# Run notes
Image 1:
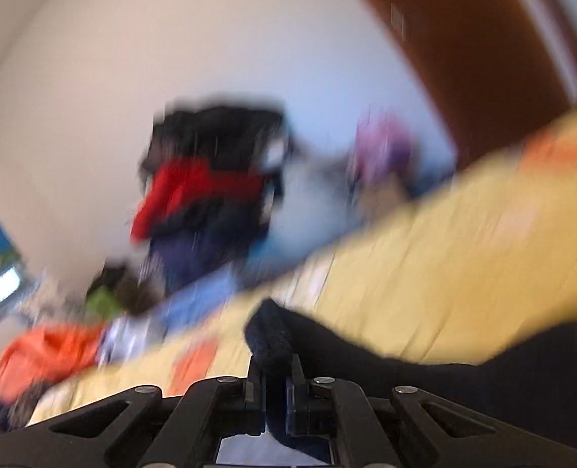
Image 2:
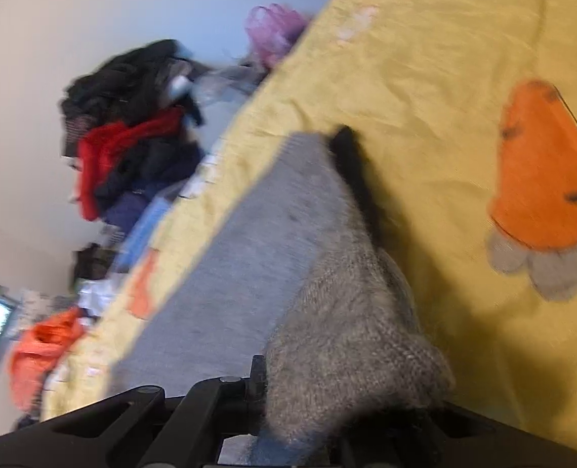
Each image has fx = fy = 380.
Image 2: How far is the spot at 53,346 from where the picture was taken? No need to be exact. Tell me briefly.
About 3 feet from the camera.
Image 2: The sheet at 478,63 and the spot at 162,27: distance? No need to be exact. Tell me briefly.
Roughly 7 feet.
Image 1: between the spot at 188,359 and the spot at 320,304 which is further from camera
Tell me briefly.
Farther: the spot at 188,359
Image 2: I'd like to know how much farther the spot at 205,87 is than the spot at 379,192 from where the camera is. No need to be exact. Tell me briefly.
Around 5 feet, I think.
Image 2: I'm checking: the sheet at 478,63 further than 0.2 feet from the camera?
Yes.
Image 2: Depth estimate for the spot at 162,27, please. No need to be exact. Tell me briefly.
Roughly 6 feet.
